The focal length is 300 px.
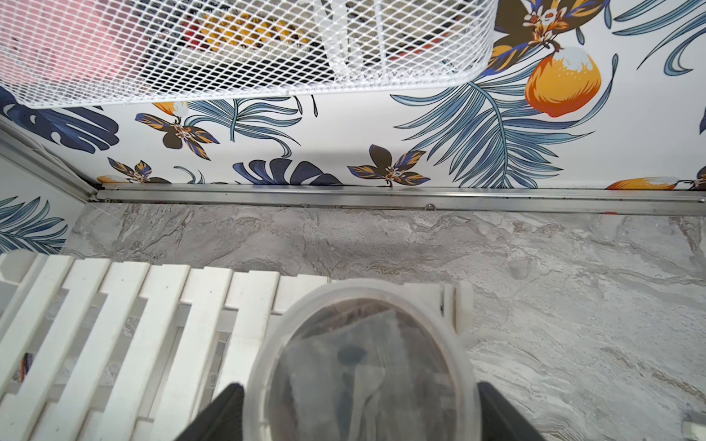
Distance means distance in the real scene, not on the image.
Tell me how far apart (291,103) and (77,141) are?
0.42 metres

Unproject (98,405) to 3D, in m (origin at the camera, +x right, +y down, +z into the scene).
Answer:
(-0.140, 0.096, 0.168)

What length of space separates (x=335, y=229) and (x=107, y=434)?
14.85 inches

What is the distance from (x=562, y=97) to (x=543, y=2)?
115mm

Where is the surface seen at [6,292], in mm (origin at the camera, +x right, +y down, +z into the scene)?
(-234, 46, 210)

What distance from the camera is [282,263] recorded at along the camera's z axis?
497mm

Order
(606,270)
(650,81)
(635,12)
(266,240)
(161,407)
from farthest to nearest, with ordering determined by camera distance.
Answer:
1. (266,240)
2. (606,270)
3. (650,81)
4. (635,12)
5. (161,407)

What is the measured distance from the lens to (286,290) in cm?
18.0

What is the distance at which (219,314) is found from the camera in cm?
18.0

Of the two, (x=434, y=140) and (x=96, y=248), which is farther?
(x=96, y=248)

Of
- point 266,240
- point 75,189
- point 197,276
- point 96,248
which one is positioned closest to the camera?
point 197,276

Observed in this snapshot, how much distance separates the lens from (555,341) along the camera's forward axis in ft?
1.24

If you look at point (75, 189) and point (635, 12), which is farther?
point (75, 189)

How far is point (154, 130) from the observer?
1.632 ft

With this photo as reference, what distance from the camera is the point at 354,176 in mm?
528

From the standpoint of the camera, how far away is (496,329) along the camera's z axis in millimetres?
395

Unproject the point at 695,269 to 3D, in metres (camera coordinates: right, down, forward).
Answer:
(0.457, 0.061, 0.388)

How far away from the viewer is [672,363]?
13.64 inches

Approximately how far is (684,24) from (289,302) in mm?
423

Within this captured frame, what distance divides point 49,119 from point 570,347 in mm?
841

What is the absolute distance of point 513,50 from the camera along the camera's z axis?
319 mm

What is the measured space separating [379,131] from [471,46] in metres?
0.26

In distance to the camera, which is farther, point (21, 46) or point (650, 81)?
point (650, 81)
